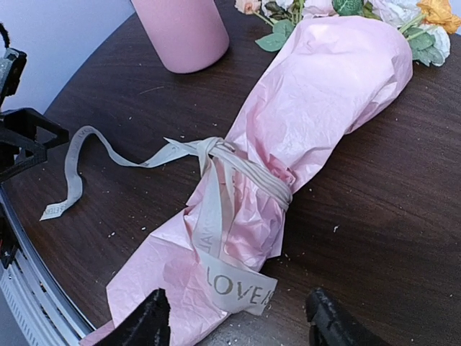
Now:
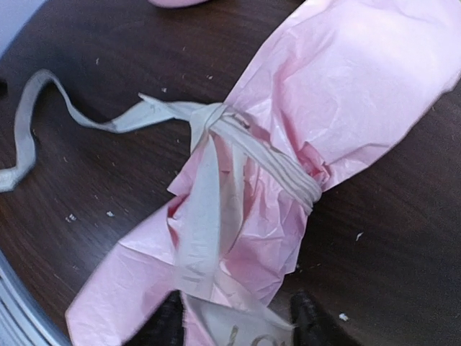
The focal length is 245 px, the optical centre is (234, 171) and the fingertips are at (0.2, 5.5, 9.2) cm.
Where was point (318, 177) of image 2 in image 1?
[286, 180]
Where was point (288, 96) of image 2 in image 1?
[260, 128]
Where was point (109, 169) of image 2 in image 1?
[143, 196]
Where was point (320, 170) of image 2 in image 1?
[287, 175]
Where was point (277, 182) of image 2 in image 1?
[254, 183]
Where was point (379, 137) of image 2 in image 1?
[319, 142]
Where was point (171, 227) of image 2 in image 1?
[186, 221]
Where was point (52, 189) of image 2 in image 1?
[96, 215]
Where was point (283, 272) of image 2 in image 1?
[266, 248]
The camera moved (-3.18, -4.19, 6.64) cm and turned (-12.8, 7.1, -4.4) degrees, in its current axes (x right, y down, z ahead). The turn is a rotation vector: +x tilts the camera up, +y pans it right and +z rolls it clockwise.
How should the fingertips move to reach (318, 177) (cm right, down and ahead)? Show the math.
Same point in image 1: (286, 180)
Lens distortion: small
Corrected for the turn = (286, 180) rotated by (12.8, -7.1, 4.4) degrees = (257, 128)
Shift in x = 257 - 318 = -61 px
Pixels from centre = 257 - 234 = 23 px
Depth = (focal length · move right - pixels from centre · move ahead) / shift = (245 · (-3.18) - 23 · 6.64) / (-61) = (-779.1 - 152.72) / (-61) = -931.82 / (-61) = 15.3 cm
Right of the camera ≈ 5.5 cm
Down from the camera ≈ 0.4 cm
From the fingertips = (right, down, depth) - fingertips = (5.5, 0.4, 15.3) - (0.2, 5.5, 9.2) = (5.3, -5.1, 6.1) cm
Is that point where the fingertips would close? no
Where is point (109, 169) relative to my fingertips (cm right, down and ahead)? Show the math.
Same point in image 1: (143, 196)
Lens distortion: large, but it has little effect on this depth
Corrected for the turn = (143, 196) rotated by (12.8, -7.1, 4.4) degrees = (106, 132)
Shift in y = 132 - 169 = -37 px
Pixels from centre = 132 - 171 = -39 px
Depth = (focal length · move down - pixels from centre · move ahead) / shift = (245 · (-4.19) - (-39) · 6.64) / (-37) = (-1026.55 - (-258.96)) / (-37) = -767.59 / (-37) = 20.7 cm
Right of the camera ≈ -11.5 cm
Down from the camera ≈ -0.2 cm
From the fingertips = (right, down, depth) - fingertips = (-11.5, -0.2, 20.7) - (0.2, 5.5, 9.2) = (-11.7, -5.7, 11.5) cm
Is that point where the fingertips would close? no
